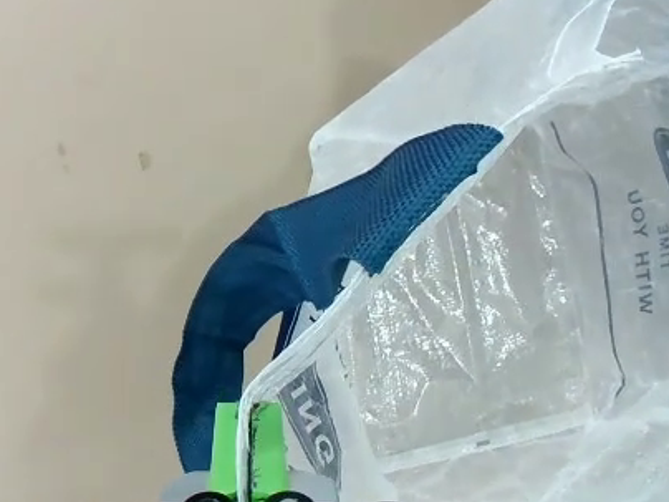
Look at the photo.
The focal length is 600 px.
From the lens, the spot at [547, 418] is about thirty-nine centimetres away.
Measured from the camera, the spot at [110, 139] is thirty-eight centimetres away.
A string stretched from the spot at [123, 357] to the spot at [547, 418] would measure twenty-nine centimetres.
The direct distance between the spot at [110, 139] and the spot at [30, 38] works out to ten centimetres.
